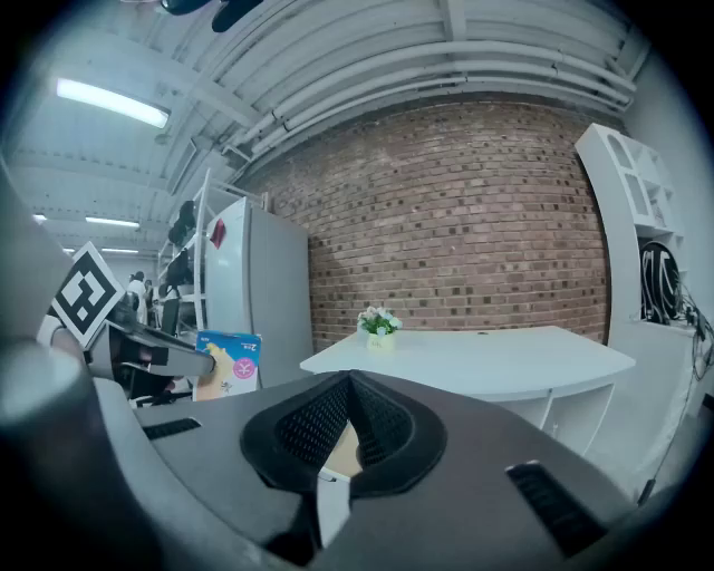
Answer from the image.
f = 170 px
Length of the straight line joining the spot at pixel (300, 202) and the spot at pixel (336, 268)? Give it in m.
0.663 metres

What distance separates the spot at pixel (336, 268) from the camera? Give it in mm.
1168 millimetres

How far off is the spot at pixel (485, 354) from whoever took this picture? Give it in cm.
52.1 centimetres

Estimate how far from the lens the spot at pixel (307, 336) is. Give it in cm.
113.5 centimetres

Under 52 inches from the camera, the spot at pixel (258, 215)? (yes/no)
yes

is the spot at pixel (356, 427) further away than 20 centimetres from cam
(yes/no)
no

